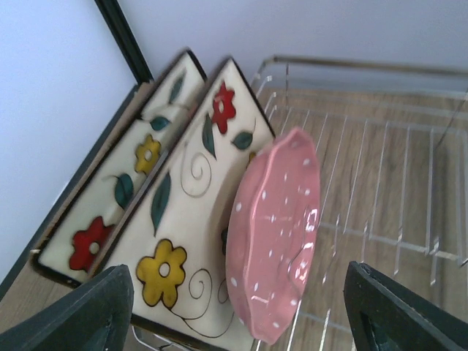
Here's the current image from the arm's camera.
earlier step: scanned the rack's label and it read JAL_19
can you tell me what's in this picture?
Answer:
a wire dish rack holding a pink dish and some cream square plates with painted flowers, with two dark gripper fingers at the bottom.
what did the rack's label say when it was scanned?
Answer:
JAL_19
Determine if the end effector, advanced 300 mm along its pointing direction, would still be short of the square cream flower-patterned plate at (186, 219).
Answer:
No
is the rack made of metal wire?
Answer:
yes, it is
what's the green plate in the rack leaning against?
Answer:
there's no green plate, the plain one is pink
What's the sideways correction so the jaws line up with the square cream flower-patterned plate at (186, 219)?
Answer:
Around 39 mm left.
